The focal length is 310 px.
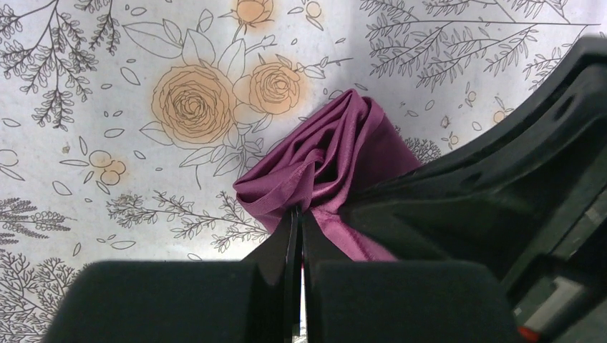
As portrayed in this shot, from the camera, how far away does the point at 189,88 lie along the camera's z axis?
14.9 cm

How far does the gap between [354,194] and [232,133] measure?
70 millimetres

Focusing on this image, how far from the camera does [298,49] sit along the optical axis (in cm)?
15.7

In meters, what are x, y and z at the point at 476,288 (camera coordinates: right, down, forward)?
(0.018, 0.012, 0.032)

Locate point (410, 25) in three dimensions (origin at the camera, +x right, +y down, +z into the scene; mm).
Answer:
(58, -83, 169)

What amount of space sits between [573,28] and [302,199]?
21.1cm

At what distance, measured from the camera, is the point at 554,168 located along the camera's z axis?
8.2 centimetres

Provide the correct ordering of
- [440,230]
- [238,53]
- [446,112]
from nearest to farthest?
[440,230]
[238,53]
[446,112]

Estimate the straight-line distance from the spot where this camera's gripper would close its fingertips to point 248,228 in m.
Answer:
0.039

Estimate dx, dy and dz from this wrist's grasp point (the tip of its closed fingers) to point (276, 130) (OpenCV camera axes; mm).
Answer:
(-13, -42, 15)

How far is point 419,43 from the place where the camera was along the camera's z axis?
0.173 meters

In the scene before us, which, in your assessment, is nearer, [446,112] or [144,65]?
[144,65]

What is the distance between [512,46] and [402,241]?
5.77 inches

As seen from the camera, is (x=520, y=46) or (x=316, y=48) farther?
(x=520, y=46)

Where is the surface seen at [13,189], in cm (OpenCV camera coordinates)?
(-13.4, 0.7, 14.0)

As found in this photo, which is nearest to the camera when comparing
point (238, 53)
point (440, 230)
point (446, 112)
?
point (440, 230)

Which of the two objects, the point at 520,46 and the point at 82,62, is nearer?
the point at 82,62

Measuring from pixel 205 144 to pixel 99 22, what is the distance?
69 millimetres

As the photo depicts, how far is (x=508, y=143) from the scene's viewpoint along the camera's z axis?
10.0 centimetres

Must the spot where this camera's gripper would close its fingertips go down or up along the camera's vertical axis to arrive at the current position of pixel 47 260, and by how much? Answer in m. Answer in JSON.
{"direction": "down", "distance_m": 0.024}

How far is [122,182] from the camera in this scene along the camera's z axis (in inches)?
5.94

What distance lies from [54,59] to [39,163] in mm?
48

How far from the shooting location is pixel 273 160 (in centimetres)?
15.9

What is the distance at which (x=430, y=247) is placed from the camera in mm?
129

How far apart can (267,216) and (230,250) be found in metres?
0.038

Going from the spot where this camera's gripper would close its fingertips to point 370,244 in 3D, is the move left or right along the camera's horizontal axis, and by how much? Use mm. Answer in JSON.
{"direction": "right", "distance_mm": 36}

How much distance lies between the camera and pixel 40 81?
0.437 feet
